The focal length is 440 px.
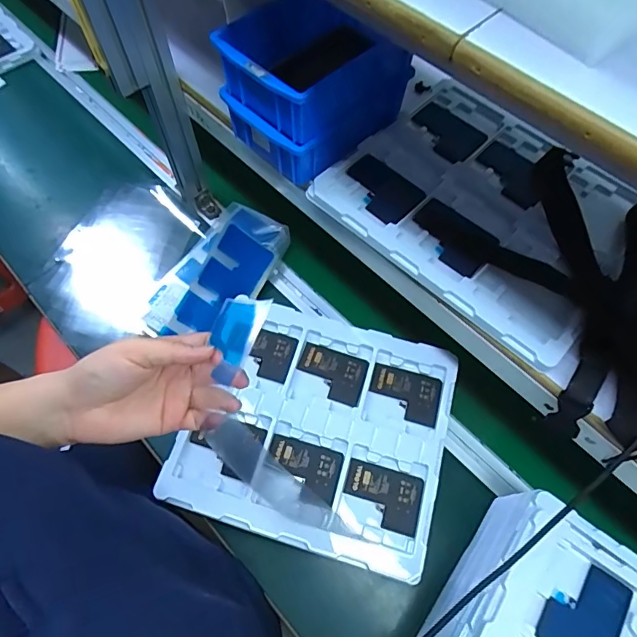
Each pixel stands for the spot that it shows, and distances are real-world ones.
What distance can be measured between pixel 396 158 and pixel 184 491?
0.469 meters

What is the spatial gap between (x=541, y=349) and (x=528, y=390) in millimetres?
55

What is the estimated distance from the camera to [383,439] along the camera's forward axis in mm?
548

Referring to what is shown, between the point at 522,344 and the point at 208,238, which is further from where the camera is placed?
the point at 208,238

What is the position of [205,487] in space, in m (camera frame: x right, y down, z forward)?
(-0.134, 0.200, 0.521)

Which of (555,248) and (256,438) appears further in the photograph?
(256,438)

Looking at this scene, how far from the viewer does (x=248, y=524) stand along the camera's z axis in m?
0.504

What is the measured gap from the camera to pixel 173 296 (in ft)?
2.233

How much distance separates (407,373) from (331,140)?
0.305 metres

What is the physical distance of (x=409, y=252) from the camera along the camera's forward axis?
46.7 centimetres

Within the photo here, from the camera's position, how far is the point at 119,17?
0.615 m

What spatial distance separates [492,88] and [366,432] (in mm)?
416

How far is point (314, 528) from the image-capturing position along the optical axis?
507 millimetres

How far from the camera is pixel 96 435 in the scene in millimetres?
329

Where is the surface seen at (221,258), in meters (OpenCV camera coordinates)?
(-0.148, -0.091, 0.671)

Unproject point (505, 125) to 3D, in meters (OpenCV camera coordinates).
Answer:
(0.234, -0.242, 0.554)

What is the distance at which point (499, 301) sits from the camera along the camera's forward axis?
0.448 metres

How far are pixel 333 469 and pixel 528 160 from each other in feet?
1.457

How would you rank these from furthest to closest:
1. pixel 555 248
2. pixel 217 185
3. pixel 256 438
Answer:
pixel 217 185
pixel 256 438
pixel 555 248

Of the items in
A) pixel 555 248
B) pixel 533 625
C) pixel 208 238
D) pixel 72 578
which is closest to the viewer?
pixel 72 578

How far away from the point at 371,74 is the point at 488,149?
183mm

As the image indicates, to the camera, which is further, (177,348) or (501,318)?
(501,318)

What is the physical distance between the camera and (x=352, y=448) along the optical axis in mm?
545
